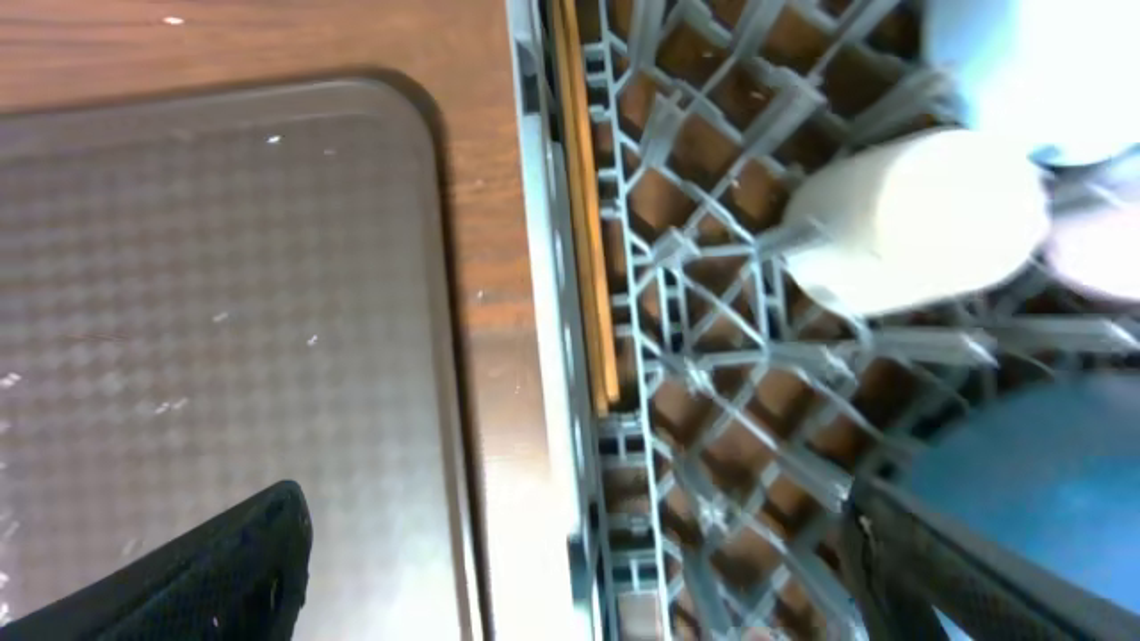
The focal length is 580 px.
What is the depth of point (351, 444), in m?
0.322
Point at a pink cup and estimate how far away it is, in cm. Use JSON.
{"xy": [1105, 259], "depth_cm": 25.6}
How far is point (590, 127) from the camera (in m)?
0.309
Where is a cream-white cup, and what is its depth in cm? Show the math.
Pixel: (918, 218)
Edge pixels: (891, 141), (936, 301)
Apparent span = √((936 - 891)² + (301 - 141)²) = 166 px
Real span ≈ 6.4 cm
Distance from the camera = focal length × real span / apparent span = 580 × 6.4 / 166 = 22.4 cm
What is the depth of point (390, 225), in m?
0.322
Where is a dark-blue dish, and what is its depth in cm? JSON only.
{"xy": [1042, 472], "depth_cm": 21.1}
